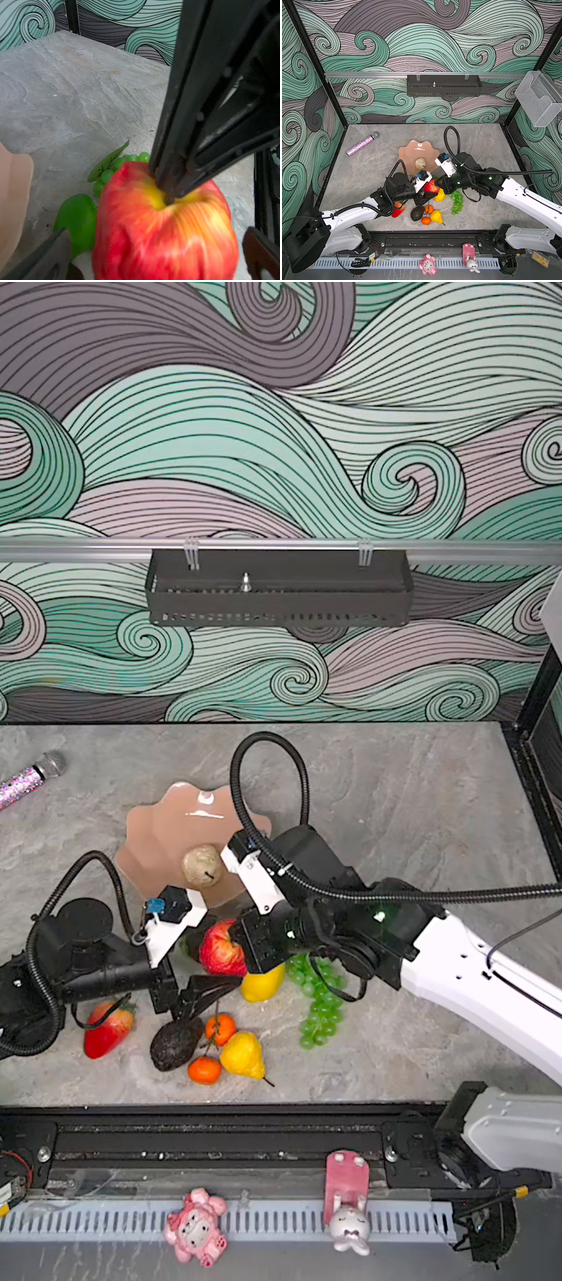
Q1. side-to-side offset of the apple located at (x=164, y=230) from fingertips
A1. 3 millimeters to the right, roughly.

